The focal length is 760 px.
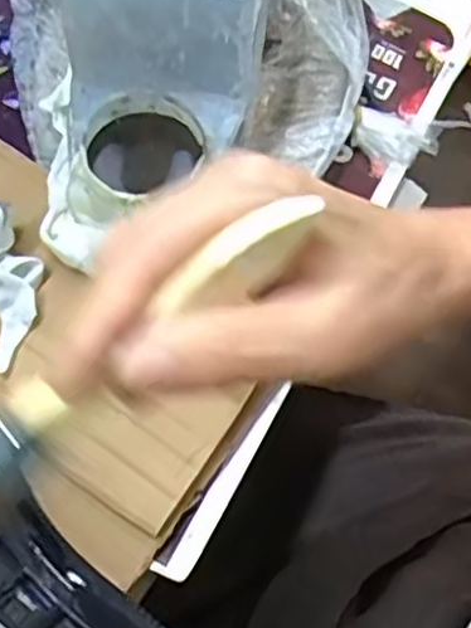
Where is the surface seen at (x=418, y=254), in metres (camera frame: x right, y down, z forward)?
(0.055, -0.018, 0.230)

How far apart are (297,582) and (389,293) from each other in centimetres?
27.0

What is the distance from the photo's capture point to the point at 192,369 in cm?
20.1

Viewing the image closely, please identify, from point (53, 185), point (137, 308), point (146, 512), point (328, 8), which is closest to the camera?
point (137, 308)

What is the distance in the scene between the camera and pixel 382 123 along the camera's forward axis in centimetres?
47.0

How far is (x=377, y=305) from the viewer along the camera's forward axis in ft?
0.69

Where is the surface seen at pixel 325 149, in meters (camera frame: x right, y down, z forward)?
(0.054, -0.100, 0.453)

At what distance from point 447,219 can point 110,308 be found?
11.9 centimetres

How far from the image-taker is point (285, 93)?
0.48 meters

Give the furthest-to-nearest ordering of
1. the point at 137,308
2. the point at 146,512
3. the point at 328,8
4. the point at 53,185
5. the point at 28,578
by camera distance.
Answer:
the point at 328,8
the point at 53,185
the point at 146,512
the point at 28,578
the point at 137,308

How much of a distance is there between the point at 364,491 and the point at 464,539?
4.24 inches

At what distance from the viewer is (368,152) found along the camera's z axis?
47.7 centimetres

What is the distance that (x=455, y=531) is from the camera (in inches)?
14.85

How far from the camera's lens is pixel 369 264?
0.701ft

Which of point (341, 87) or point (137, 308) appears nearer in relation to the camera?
point (137, 308)

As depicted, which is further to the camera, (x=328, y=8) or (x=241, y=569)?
(x=241, y=569)

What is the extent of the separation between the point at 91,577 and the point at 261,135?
0.29 m

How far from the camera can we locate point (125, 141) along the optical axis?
1.449 feet

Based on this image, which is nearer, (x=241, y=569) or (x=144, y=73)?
(x=144, y=73)

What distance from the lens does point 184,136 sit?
416mm

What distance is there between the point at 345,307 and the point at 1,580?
15.1 cm

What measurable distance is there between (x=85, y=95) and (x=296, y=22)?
0.537ft

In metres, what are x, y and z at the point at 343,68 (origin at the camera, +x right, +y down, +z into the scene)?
(0.068, -0.155, 0.470)
